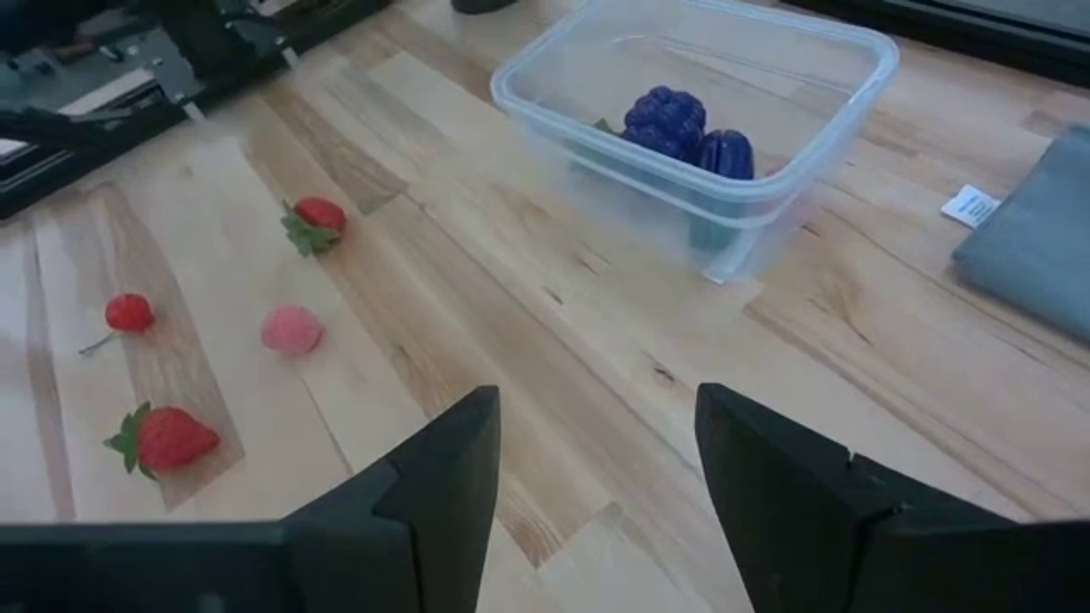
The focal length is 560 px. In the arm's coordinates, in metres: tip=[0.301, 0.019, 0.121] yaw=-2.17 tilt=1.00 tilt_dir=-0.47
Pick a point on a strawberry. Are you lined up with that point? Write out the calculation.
Strawberry: pixel (160, 441)
Spot straight below the gripper: (643, 558)
Offset right in the picture ≈ -0.238 m
Offset up in the picture ≈ 0.060 m
Picture right, in the arm's axes = (cos(yaw), sin(yaw)) = (cos(-2.17), sin(-2.17)) = (-0.564, -0.826)
Picture up, in the arm's axes = (-sin(yaw), cos(yaw)) = (0.826, -0.564)
Move = offset right × picture right + offset up × picture up = -0.238 × (-0.564, -0.826) + 0.060 × (0.826, -0.564) = (0.184, 0.163) m
Goal = tip + move = (0.301, 0.019) + (0.184, 0.163) = (0.485, 0.182) m
Length of the move = √(0.184² + 0.163²) = 0.246 m
Lined up (within 0.02 m)? 0.246 ≥ 0.02, so no
